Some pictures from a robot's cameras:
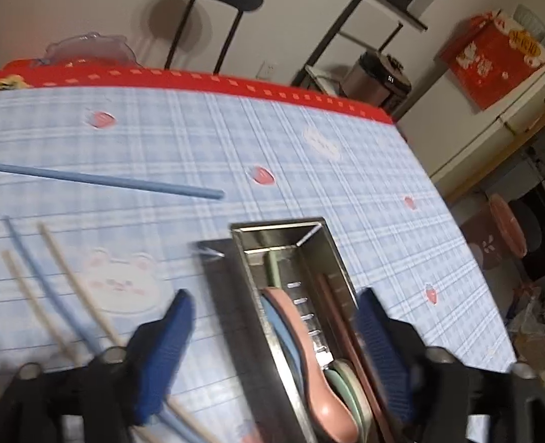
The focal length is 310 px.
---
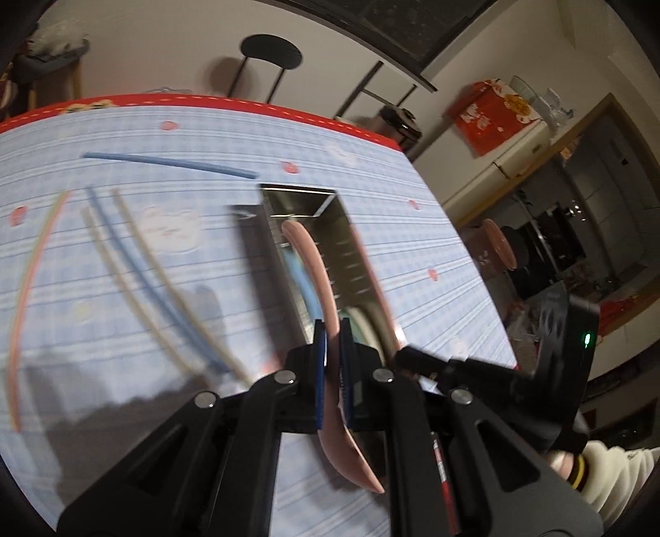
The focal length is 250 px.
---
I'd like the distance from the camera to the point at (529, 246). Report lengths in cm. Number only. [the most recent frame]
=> 263.6
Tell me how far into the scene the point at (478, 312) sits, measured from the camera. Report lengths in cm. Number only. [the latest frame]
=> 42.5
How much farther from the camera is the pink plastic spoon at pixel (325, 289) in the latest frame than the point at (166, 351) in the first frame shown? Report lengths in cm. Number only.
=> 3.2
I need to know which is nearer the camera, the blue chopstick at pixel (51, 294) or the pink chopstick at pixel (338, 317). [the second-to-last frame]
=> blue chopstick
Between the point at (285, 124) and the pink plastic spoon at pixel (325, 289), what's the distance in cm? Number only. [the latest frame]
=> 36.9
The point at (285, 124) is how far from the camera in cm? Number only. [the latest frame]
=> 38.1
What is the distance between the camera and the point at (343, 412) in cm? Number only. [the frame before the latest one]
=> 20.9
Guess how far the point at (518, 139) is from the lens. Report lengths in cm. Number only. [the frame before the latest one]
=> 148.9
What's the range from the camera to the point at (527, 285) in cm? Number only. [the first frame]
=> 225.7
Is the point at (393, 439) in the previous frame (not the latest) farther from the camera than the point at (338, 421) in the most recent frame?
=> Yes
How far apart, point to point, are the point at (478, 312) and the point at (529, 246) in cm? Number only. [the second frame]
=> 327.3
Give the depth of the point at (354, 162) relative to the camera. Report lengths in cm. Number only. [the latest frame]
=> 43.4
